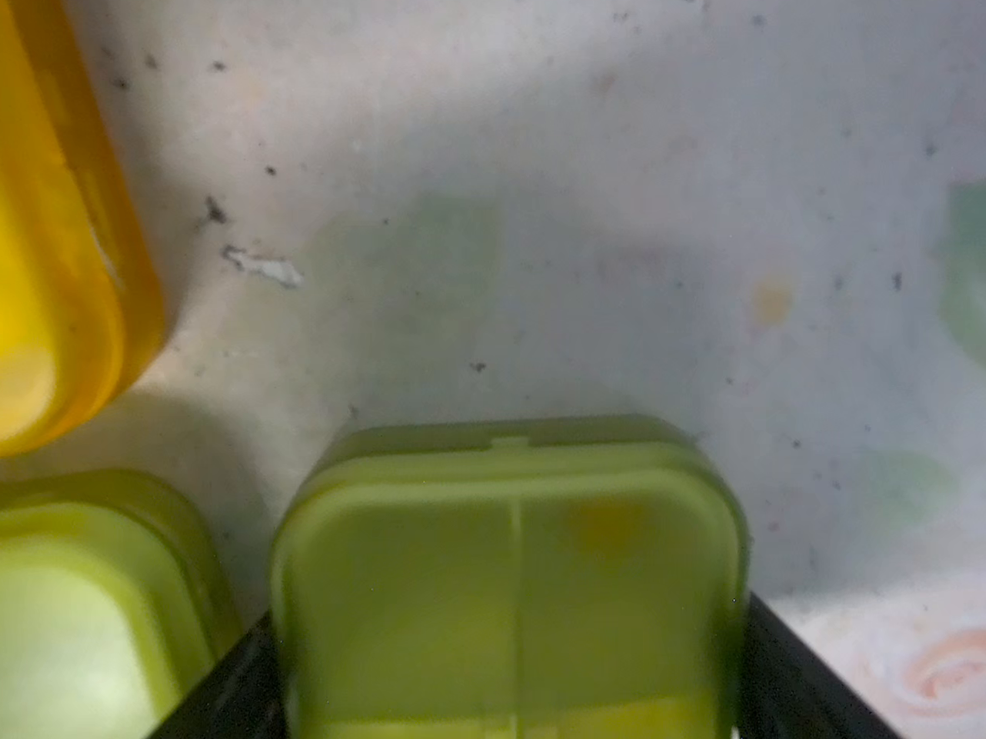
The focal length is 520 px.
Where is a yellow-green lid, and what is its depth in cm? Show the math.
Location: (559, 637)
Opposite edges: (271, 591), (743, 591)
Size in pixels = 743 - 271 = 472 px
Real size ≈ 6.7 cm
Distance from the camera = focal length * real size / size in pixels = 520 * 6.7 / 472 = 7.4 cm
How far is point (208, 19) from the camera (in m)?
0.072
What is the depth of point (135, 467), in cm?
8.8
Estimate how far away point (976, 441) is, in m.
0.098
